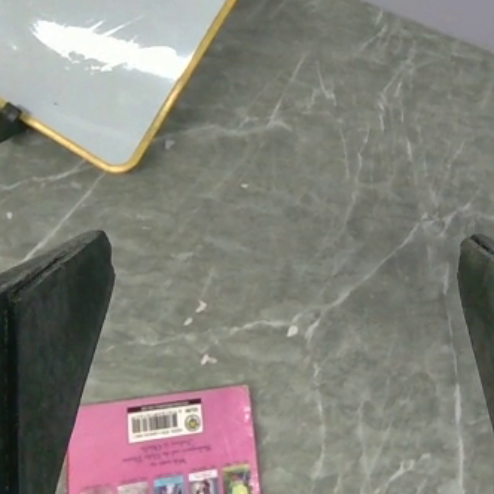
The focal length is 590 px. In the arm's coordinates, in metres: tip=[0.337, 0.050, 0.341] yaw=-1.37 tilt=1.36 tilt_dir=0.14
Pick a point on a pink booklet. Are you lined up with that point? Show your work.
Pink booklet: pixel (162, 463)
Spot straight below the gripper: (170, 387)
Error right in the image: about 0.000 m
Error up in the image: about -0.051 m
Image right, in the arm's axes = (cos(yaw), sin(yaw)) = (cos(-1.37), sin(-1.37)) = (0.199, -0.980)
Image up, in the arm's axes = (-sin(yaw), cos(yaw)) = (0.980, 0.199)
Move = error right * image right + error up * image up = 0.000 * (0.199, -0.980) + (-0.051) * (0.980, 0.199) = (-0.050, -0.010) m
New position = tip + move = (0.337, 0.050) + (-0.050, -0.010) = (0.287, 0.040) m
Distance to move = sqrt((-0.050)^2 + (-0.010)^2) = 0.051 m
Lined up (within 0.02 m)? 0.051 >= 0.02, so no
